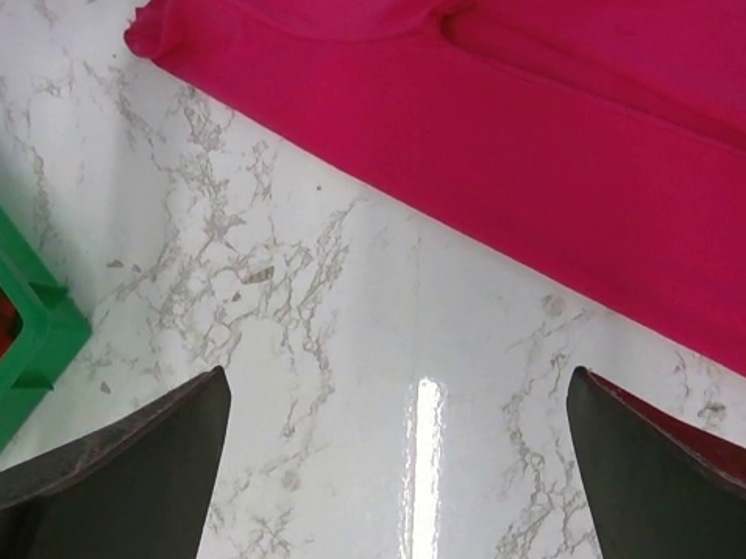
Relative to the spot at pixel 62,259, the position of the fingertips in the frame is lower.
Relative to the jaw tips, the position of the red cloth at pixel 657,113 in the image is higher.
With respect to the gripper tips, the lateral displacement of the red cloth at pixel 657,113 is 14.1cm to the right.
